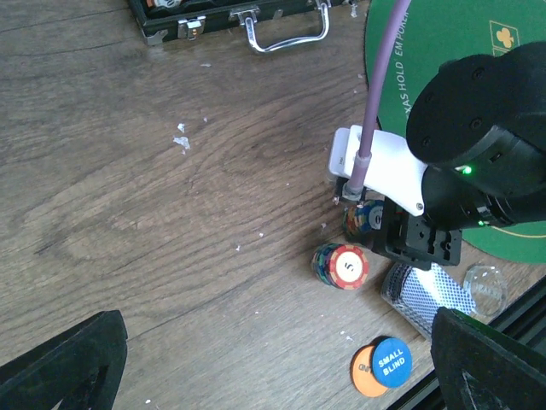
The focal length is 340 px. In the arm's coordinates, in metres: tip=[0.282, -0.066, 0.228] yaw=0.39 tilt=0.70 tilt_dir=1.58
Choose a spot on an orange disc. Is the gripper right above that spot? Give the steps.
Orange disc: pixel (367, 384)
Where the gripper would land: (205, 294)
Gap right in the image ≈ 0.162 m
Gap up in the image ≈ -0.092 m
Image right, in the arm's axes = (cos(yaw), sin(yaw)) = (cos(0.39), sin(0.39)) = (0.925, 0.380)
Image up, in the arm's axes = (-sin(yaw), cos(yaw)) = (-0.380, 0.925)
Move = gap right · image right + gap up · image up = 0.162 · (0.925, 0.380) + (-0.092) · (-0.380, 0.925) = (0.185, -0.024) m
New position = tip + move = (0.282, -0.066) + (0.185, -0.024) = (0.467, -0.090) m
Distance to move = √(0.185² + (-0.024)²) = 0.187 m
Lined up (within 0.02 m)? 0.187 ≥ 0.02, so no
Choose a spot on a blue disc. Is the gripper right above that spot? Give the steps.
Blue disc: pixel (391, 359)
Where the gripper would land: (205, 294)
Gap right in the image ≈ 0.189 m
Gap up in the image ≈ -0.069 m
Image right, in the arm's axes = (cos(yaw), sin(yaw)) = (cos(0.39), sin(0.39)) = (0.925, 0.380)
Image up, in the arm's axes = (-sin(yaw), cos(yaw)) = (-0.380, 0.925)
Move = gap right · image right + gap up · image up = 0.189 · (0.925, 0.380) + (-0.069) · (-0.380, 0.925) = (0.201, 0.008) m
New position = tip + move = (0.282, -0.066) + (0.201, 0.008) = (0.483, -0.058) m
Distance to move = √(0.201² + 0.008²) = 0.201 m
Lined up (within 0.02 m)? 0.201 ≥ 0.02, so no
